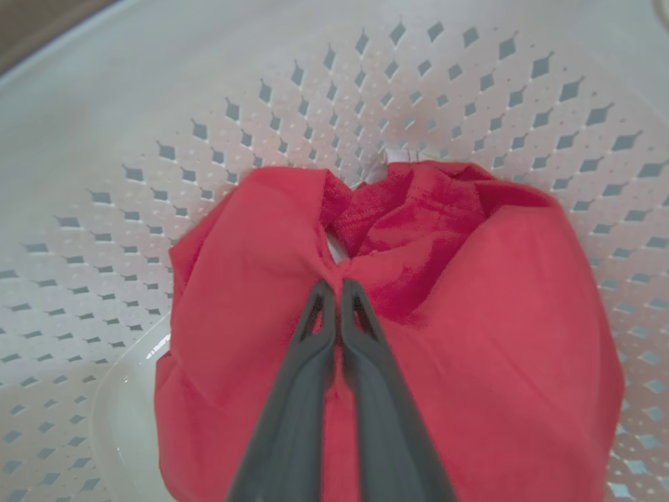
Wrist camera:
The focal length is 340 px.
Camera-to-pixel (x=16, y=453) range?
159mm
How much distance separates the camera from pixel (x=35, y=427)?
170mm
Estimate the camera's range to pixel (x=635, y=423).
139mm
